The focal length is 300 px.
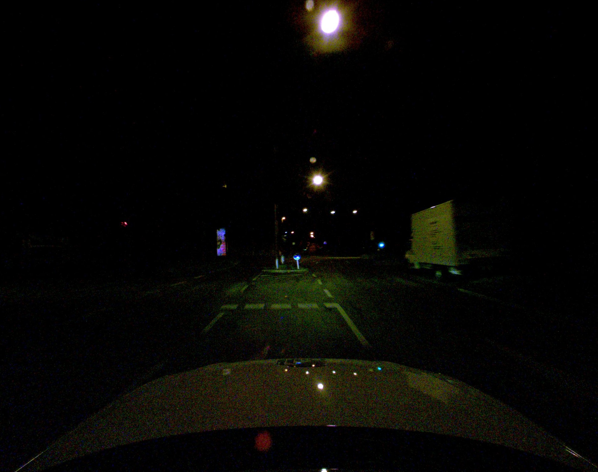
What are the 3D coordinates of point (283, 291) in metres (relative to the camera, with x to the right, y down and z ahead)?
(-0.55, 1.89, 10.29)

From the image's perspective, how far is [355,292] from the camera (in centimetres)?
952

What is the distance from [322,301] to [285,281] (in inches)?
202

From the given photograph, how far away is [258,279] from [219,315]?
7322 millimetres

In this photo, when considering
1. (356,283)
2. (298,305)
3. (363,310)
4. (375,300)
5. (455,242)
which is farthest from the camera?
(356,283)

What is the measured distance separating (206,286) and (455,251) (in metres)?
9.32

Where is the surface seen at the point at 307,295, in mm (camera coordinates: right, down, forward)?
(248, 1820, 9245)

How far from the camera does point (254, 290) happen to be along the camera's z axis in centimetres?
1053

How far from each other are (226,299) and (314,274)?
300 inches

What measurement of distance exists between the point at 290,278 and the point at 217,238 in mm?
24258

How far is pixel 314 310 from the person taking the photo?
23.1 ft

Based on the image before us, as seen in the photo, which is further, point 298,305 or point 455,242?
point 455,242

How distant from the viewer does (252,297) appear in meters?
9.01

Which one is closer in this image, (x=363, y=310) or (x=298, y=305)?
(x=363, y=310)

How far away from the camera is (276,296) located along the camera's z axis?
9.08 m

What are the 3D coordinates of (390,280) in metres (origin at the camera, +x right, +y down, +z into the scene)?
(3.87, 1.88, 12.62)

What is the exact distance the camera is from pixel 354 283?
11828 mm

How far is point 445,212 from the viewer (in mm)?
10931

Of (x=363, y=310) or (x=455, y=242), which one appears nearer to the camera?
(x=363, y=310)

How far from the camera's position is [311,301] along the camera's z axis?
27.3 ft

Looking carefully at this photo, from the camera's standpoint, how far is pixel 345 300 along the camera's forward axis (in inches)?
327

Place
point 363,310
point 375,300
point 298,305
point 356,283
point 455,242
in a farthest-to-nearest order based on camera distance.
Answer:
1. point 356,283
2. point 455,242
3. point 375,300
4. point 298,305
5. point 363,310

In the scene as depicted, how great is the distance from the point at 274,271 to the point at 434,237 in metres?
9.71
